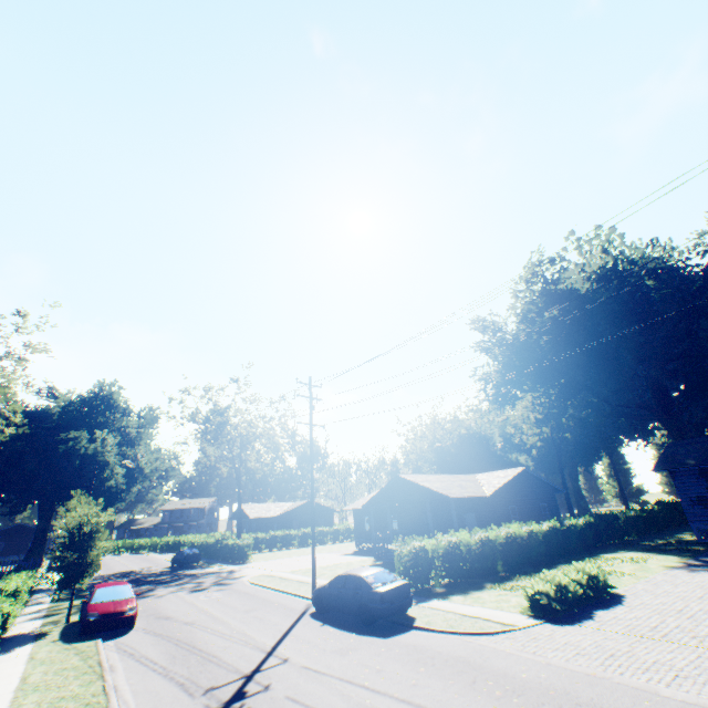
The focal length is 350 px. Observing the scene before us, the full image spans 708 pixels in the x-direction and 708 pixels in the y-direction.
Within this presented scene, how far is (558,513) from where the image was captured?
3400 centimetres

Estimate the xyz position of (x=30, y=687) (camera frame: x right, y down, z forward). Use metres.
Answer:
(-8.78, 9.05, 9.60)

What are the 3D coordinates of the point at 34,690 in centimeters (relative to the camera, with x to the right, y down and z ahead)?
(-845, 892, 938)

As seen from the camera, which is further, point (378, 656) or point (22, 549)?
point (22, 549)

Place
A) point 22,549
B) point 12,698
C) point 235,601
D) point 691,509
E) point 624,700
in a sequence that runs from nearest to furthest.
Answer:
point 624,700, point 12,698, point 235,601, point 691,509, point 22,549

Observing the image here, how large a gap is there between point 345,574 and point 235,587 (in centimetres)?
1230

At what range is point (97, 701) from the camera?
8.49 meters

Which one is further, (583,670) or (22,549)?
(22,549)

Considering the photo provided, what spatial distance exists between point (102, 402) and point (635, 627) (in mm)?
71624

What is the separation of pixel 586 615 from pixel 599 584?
101 inches

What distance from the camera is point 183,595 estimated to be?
21438mm

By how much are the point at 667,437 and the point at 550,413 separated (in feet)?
52.2

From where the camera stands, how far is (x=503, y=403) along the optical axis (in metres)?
53.9

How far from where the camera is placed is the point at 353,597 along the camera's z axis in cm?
1391

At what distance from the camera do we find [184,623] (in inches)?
601

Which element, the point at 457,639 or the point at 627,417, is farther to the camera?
the point at 627,417

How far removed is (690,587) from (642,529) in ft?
80.0

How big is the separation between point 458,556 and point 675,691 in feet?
43.0

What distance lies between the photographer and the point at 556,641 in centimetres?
1023

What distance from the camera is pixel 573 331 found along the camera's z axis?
3809cm

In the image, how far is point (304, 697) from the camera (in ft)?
26.9

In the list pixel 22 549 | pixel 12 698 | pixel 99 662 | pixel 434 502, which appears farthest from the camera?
pixel 22 549

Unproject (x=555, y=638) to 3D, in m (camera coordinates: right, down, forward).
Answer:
(5.92, 8.35, 10.38)
